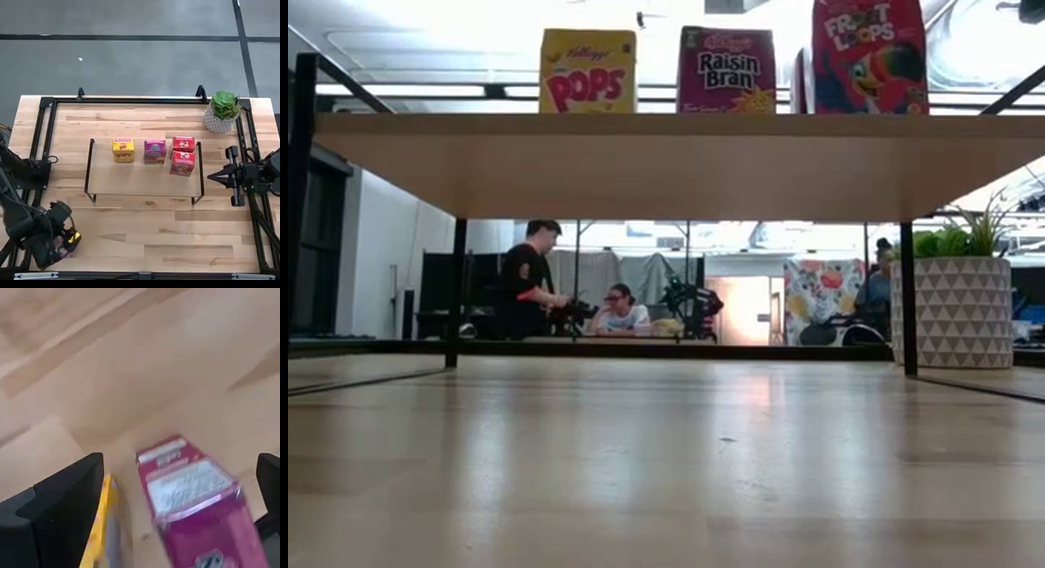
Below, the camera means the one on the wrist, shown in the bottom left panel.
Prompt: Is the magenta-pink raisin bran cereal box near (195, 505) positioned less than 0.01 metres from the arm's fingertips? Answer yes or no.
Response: no

